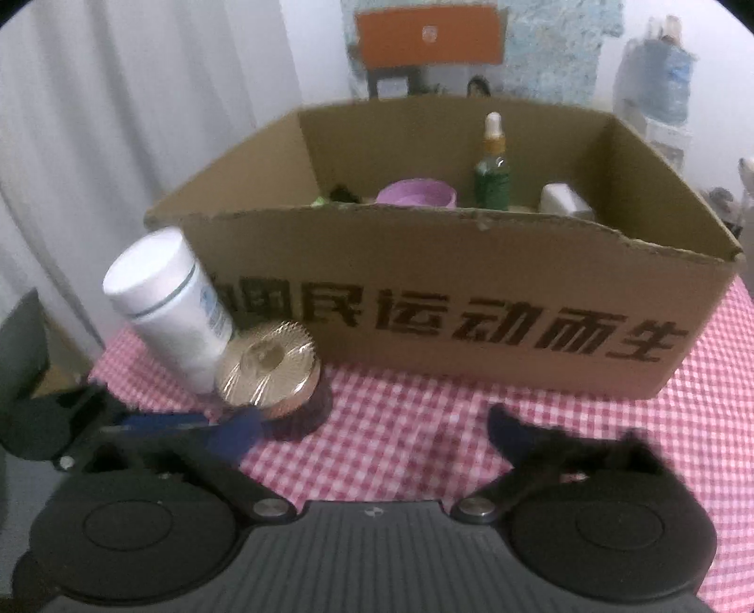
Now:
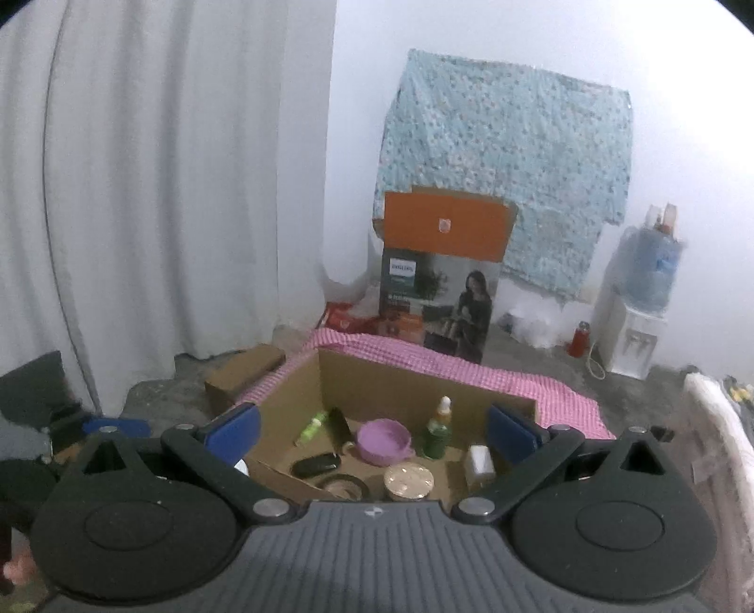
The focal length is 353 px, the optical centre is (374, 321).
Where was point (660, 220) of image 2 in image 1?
[663, 32]
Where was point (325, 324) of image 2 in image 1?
hidden
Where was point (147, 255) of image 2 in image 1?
[109, 159]
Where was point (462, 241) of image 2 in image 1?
[453, 47]
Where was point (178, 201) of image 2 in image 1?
[128, 93]
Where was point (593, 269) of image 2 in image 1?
[601, 83]
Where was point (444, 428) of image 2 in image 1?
[500, 162]
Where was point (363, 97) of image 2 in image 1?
out of view
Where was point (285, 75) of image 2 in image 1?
out of view
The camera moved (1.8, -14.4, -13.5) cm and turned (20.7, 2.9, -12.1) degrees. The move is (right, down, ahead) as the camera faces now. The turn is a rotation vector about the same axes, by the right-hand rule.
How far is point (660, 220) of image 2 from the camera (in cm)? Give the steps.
Match in image 1: (663, 32)
Lens distortion: too large to triangulate
Depth: about 118.5 cm
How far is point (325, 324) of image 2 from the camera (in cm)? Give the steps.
Match in image 1: hidden, so can't triangulate
Depth: about 163.9 cm
